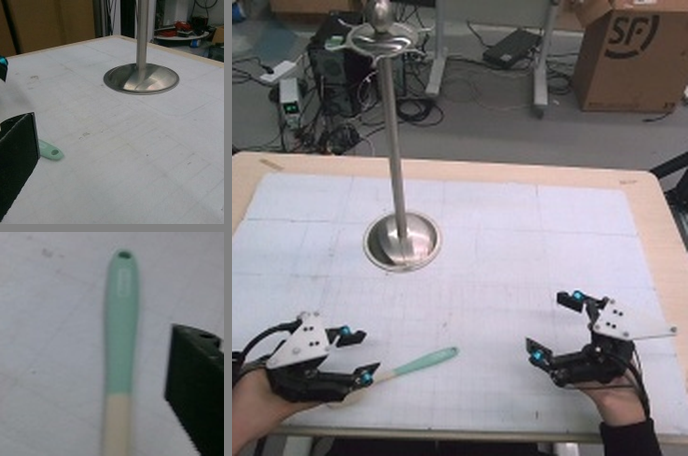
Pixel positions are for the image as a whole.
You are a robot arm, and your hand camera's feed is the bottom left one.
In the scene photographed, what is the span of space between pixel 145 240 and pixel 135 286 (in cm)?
4.8

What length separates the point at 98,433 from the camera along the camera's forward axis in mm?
160

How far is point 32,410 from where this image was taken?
0.161 m

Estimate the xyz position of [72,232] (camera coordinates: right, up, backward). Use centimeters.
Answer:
(-2.8, 7.8, -24.9)

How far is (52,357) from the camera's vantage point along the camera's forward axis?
0.181 meters

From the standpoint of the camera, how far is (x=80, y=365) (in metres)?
0.180

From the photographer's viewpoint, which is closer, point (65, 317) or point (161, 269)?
point (65, 317)

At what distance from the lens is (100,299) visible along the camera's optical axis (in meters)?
0.212

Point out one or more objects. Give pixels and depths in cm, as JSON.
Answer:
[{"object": "spatula", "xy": [120, 342], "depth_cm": 19.3}]

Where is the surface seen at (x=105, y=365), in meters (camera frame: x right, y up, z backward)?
(-0.004, -0.011, -0.182)

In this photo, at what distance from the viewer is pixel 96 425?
0.532 feet

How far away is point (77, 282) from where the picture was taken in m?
0.218

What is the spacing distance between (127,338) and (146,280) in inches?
1.96

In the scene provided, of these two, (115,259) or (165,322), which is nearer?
(165,322)

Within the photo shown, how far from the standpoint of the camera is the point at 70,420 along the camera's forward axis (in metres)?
0.161

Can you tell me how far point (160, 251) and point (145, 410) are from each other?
0.121m

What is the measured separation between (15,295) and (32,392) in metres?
0.066

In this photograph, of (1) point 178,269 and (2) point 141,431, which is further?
(1) point 178,269
